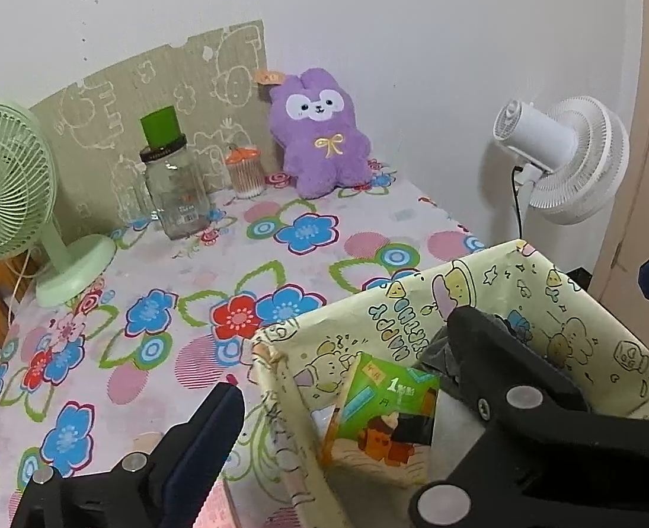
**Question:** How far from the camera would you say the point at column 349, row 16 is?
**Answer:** 52.7 centimeters

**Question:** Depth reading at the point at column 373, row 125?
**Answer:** 65.7 centimeters

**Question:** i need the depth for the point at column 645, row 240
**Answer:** 83.5 centimeters

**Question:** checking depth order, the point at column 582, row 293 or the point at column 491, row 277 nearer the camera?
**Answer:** the point at column 582, row 293

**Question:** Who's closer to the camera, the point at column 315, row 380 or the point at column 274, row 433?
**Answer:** the point at column 274, row 433

